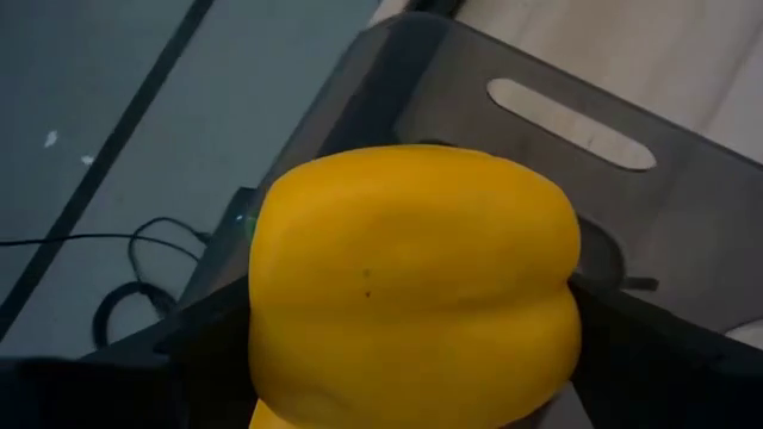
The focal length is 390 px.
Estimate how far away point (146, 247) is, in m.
1.22
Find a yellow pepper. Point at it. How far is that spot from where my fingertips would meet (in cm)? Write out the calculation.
Where the fingertips would meet: at (420, 285), depth ~ 11.0 cm
Yellow pepper: at (414, 329), depth ~ 7.4 cm
Forward = object depth - fingertip depth = 7.4 - 11.0 = -3.6 cm
Right of the fingertips ~ -0.4 cm
Down from the fingertips ~ 0.2 cm
Straight-line distance = sqrt(forward**2 + right**2 + down**2) = sqrt((-3.6)**2 + (-0.4)**2 + 0.2**2) = 3.6 cm
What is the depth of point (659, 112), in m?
0.19
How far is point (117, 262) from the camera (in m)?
1.26
